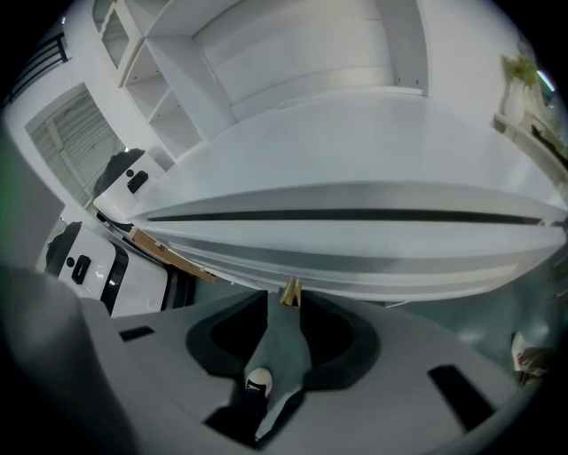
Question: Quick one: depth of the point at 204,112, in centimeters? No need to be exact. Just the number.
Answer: 37

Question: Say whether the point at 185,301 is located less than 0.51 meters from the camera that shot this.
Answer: Nope.

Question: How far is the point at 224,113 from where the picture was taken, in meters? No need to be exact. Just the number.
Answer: 0.45

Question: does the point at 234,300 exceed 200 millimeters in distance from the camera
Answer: Nope.

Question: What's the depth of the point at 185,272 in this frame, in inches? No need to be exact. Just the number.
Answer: 37

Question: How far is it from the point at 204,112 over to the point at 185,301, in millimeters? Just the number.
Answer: 1268

